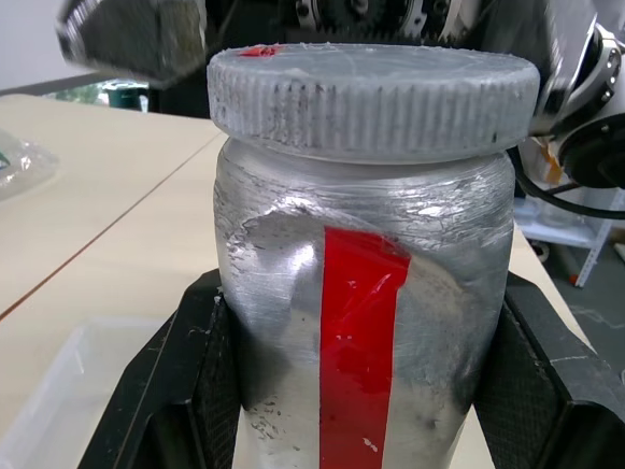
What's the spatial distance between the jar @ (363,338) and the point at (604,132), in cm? 26.2 centimetres
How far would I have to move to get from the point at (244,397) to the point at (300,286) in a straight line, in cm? 3.1 centimetres
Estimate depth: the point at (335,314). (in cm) 6.2 centimetres
